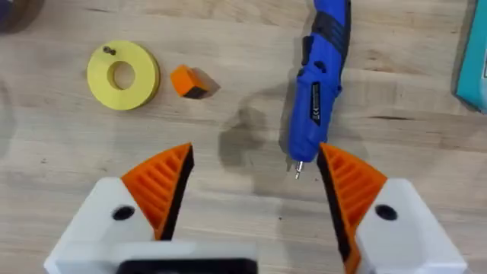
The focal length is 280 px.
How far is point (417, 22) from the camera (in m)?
0.358
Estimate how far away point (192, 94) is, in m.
0.311
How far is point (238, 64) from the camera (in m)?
0.369
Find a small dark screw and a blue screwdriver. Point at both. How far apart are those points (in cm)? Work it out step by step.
Small dark screw: pixel (107, 49), depth ≈ 35.2 cm
Blue screwdriver: pixel (325, 45), depth ≈ 32.8 cm
Offset across the image ≈ 26.8 cm
Depth offset = 35.2 − 32.8 = 2.4 cm
Total distance = √(offset across the image² + depth offset²) = √(26.8² + 2.4²) = 26.9 cm
